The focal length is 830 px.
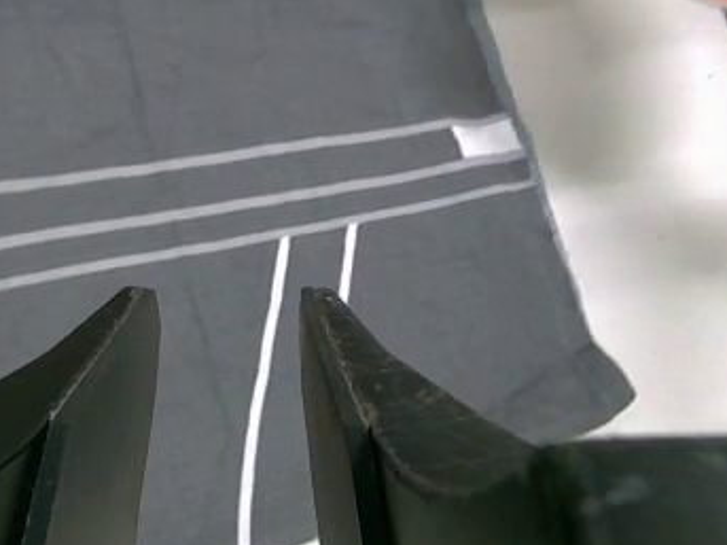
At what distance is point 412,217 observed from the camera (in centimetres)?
53.5

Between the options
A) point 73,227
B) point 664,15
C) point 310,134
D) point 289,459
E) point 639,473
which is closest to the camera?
point 639,473

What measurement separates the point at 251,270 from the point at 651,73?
15.88 inches

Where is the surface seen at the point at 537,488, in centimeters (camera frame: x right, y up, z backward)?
(0.8, -1.0, -3.9)

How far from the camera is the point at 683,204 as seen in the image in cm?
67.0

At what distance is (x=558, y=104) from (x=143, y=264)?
1.135 feet

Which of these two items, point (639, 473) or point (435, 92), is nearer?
point (639, 473)

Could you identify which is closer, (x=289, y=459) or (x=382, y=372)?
(x=382, y=372)

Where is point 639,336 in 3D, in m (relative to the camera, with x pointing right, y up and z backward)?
(0.190, -0.043, -0.612)

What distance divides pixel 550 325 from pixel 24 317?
0.336 m

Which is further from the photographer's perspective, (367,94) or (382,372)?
(367,94)

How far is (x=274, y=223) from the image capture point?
0.486 meters

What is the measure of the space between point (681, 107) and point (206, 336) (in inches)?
17.96

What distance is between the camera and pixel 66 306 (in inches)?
16.40

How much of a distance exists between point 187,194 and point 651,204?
0.368 metres

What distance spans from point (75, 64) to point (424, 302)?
25.3cm

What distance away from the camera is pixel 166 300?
0.444 meters

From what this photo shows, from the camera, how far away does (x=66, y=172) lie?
431 mm

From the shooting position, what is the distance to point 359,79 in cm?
54.0

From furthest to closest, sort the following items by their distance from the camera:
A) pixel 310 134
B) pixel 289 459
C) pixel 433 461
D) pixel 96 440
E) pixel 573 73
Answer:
pixel 573 73 > pixel 310 134 > pixel 289 459 > pixel 96 440 > pixel 433 461

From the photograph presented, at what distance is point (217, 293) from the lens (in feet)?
1.506

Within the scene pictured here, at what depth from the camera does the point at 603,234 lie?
0.620 metres

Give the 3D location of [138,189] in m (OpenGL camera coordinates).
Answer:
(-0.125, 0.046, -0.449)
